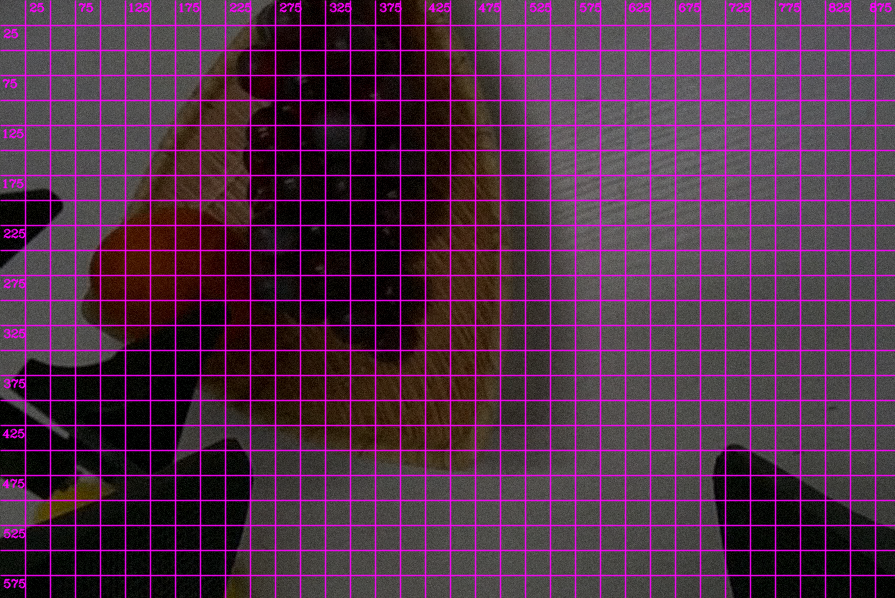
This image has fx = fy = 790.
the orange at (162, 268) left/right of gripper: left
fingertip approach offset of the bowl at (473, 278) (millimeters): 156
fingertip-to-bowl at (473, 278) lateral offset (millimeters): 11 left
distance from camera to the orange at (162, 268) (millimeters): 321
